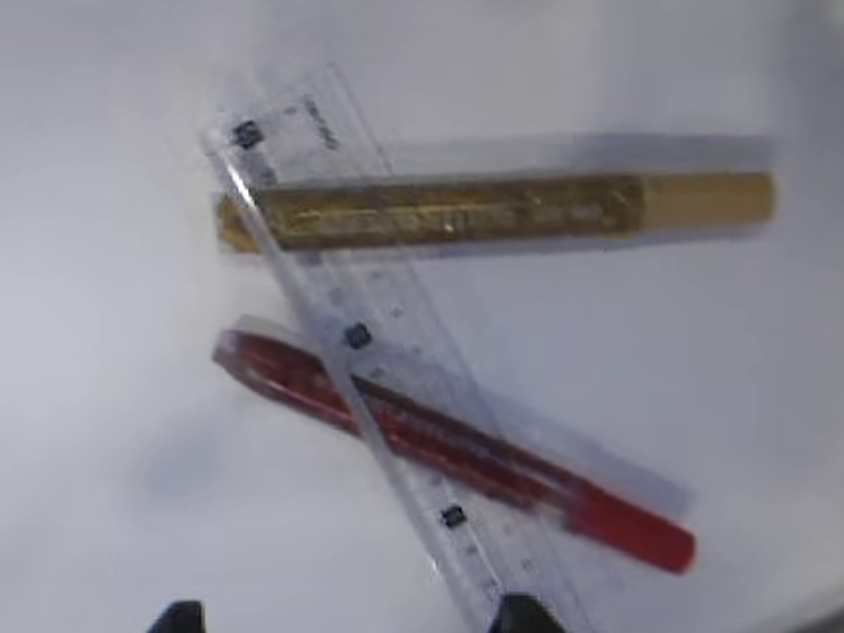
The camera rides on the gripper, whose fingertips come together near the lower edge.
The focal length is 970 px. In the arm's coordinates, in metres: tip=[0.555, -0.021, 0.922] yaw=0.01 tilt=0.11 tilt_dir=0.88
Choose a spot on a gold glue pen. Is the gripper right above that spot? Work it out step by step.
Gold glue pen: pixel (490, 208)
Where the gripper would land: (301, 362)
Offset right in the image ≈ 0.045 m
Offset up in the image ≈ 0.037 m
Image right, in the arm's axes = (cos(yaw), sin(yaw)) = (cos(0.01), sin(0.01)) = (1.000, 0.010)
Image up, in the arm's axes = (-sin(yaw), cos(yaw)) = (-0.010, 1.000)
Move = offset right · image right + offset up · image up = 0.045 · (1.000, 0.010) + 0.037 · (-0.010, 1.000) = (0.045, 0.037) m
Goal = tip + move = (0.555, -0.021) + (0.045, 0.037) = (0.600, 0.016) m
Distance to move = √(0.045² + 0.037²) = 0.058 m
Lined up (within 0.02 m)? 0.058 ≥ 0.02, so no
